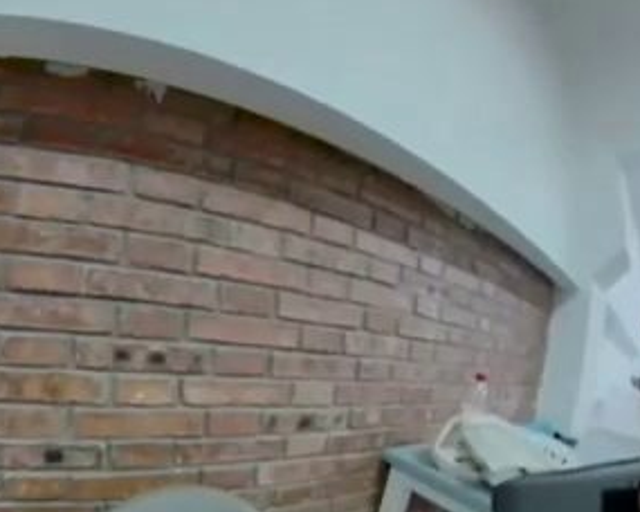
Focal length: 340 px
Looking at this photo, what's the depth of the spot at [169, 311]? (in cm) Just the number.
52.4
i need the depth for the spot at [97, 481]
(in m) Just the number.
0.390
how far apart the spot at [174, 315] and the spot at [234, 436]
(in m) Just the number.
0.267
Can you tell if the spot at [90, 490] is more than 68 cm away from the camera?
no
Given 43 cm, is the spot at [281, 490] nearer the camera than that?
no
